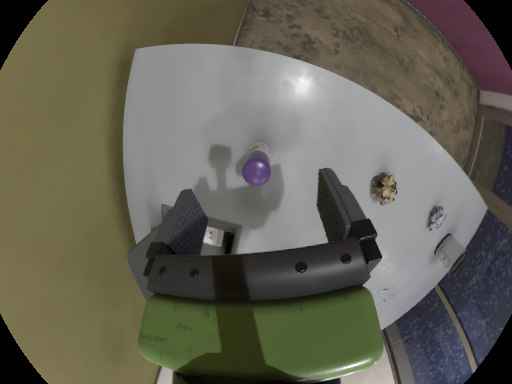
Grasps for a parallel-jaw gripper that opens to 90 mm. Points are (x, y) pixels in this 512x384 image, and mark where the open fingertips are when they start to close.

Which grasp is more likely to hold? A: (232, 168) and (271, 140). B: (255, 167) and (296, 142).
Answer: A

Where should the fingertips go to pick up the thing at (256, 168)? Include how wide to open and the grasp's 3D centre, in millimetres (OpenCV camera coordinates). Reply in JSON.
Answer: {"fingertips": [[234, 159], [280, 166]], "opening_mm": 47, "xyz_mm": [2, -29, 171]}

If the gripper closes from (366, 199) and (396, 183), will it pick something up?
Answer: Yes

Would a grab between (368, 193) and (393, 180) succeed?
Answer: Yes

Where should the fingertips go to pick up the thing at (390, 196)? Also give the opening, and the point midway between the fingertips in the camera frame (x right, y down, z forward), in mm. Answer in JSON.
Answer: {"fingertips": [[380, 163], [381, 206]], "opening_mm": 84, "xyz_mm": [210, -9, 231]}

